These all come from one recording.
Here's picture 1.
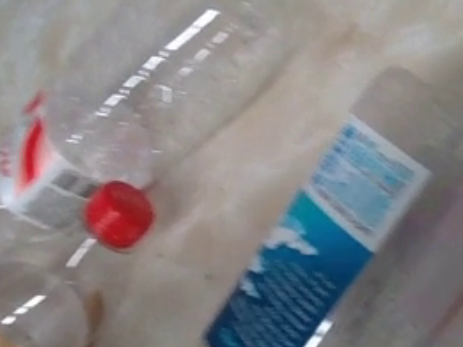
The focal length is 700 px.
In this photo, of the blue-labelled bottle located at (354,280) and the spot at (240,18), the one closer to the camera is the blue-labelled bottle located at (354,280).
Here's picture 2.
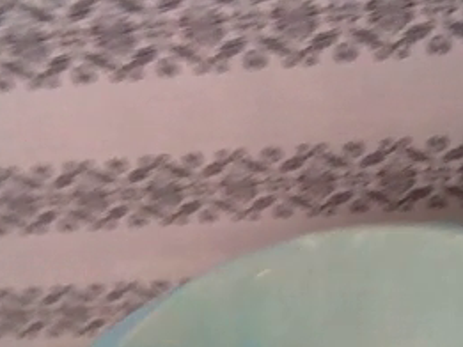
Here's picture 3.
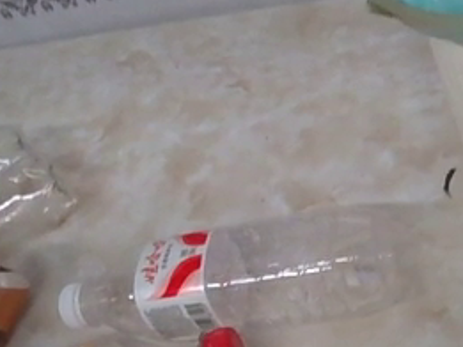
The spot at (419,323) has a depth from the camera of 407 mm.
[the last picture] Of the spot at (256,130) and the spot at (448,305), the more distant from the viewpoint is the spot at (256,130).
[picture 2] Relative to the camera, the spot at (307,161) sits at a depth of 515 mm.
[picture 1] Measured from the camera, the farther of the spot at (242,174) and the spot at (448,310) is the spot at (242,174).
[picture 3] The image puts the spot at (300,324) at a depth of 442 mm.
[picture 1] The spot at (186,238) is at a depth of 342 mm.
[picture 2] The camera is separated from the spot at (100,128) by 519 mm.
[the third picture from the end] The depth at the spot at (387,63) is 285 mm.
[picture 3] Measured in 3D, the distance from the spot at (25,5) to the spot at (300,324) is 549 mm.
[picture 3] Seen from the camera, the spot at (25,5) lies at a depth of 825 mm.
